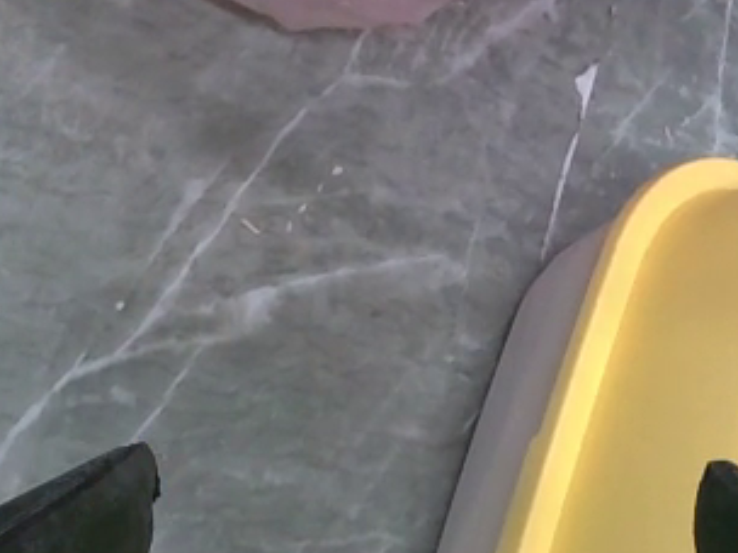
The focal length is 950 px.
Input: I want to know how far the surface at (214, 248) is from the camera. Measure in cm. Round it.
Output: 33 cm
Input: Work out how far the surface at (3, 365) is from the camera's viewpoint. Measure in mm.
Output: 298 mm
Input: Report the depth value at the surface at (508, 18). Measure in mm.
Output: 409 mm
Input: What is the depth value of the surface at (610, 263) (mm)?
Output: 313 mm
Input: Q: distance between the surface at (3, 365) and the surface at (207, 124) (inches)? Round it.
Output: 4 in
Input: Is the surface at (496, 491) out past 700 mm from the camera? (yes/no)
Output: no
